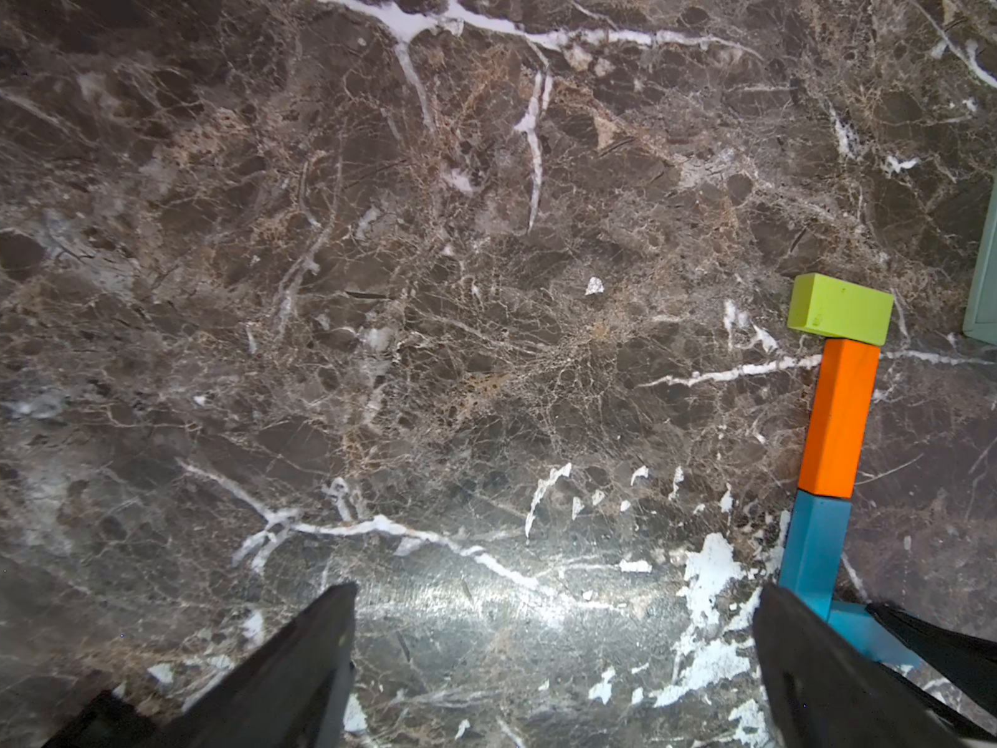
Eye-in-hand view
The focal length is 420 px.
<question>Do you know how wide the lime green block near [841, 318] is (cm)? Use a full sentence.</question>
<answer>Side to side, the width of the lime green block near [841, 318] is about 3.2 centimetres.</answer>
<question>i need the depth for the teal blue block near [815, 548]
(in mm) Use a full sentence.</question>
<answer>Relative to the camera, the teal blue block near [815, 548] sits at a depth of 256 millimetres.</answer>
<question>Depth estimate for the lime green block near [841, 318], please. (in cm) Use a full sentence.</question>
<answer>The z-distance from the camera to the lime green block near [841, 318] is 24.7 centimetres.</answer>
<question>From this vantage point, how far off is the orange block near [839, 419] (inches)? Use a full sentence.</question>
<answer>Measured from the camera, the orange block near [839, 419] is 9.9 inches away.</answer>
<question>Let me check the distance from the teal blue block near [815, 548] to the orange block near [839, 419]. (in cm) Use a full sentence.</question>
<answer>The distance of the teal blue block near [815, 548] from the orange block near [839, 419] is about 7.5 centimetres.</answer>
